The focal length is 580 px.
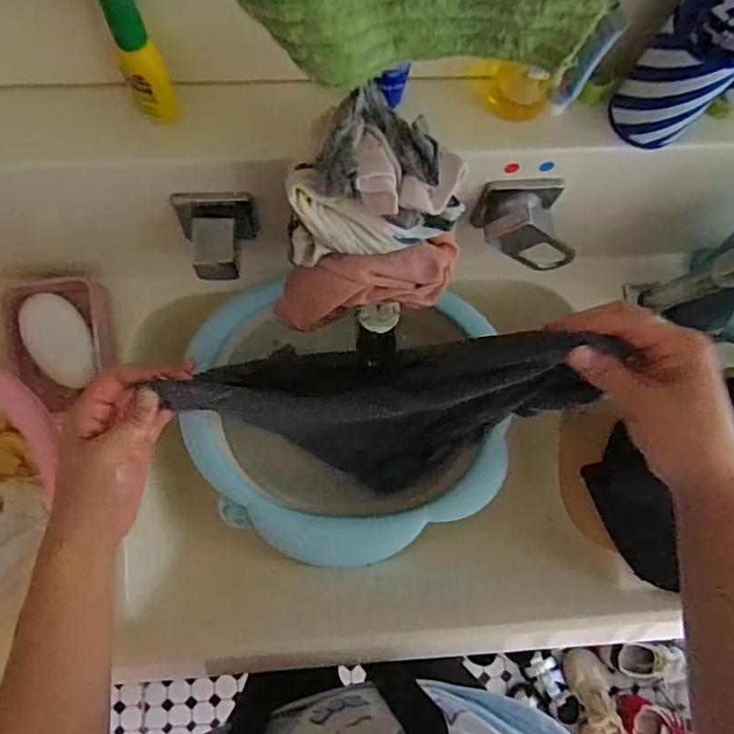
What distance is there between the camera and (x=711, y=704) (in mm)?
321

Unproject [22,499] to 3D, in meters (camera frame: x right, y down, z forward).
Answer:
(-0.263, 0.101, 0.422)

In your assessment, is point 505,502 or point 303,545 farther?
point 505,502

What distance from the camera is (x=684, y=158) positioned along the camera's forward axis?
1.741 feet

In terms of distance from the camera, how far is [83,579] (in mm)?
337

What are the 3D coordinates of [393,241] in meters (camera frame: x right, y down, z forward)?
(0.017, -0.083, 0.394)

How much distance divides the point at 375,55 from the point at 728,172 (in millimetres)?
411

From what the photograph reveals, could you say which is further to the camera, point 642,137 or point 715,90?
point 642,137

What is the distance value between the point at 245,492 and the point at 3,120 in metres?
0.376

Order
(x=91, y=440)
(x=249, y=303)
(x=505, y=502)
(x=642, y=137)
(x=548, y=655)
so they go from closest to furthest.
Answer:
1. (x=91, y=440)
2. (x=642, y=137)
3. (x=249, y=303)
4. (x=505, y=502)
5. (x=548, y=655)

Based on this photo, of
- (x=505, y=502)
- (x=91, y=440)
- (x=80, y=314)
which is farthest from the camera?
(x=505, y=502)

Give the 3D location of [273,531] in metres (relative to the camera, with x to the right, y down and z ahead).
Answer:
(-0.090, 0.159, 0.539)

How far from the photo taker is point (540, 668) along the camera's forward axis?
1266mm

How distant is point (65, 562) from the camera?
33.3 cm

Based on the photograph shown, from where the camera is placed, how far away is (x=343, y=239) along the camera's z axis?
1.262 ft

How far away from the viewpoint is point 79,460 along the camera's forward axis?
0.348 meters

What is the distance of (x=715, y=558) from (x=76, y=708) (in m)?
0.377

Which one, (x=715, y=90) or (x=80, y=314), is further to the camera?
(x=80, y=314)

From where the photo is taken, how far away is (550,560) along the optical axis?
57.4 cm

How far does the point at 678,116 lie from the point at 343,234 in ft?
0.766

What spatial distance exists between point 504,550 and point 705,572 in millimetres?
266

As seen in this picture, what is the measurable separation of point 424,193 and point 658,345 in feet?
0.517

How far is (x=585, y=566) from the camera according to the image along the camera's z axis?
558 mm
